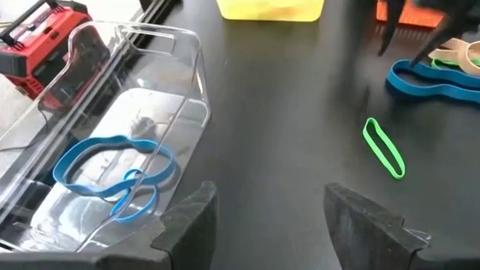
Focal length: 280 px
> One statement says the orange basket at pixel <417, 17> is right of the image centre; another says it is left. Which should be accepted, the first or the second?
the first
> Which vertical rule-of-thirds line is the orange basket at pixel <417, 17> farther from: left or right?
left
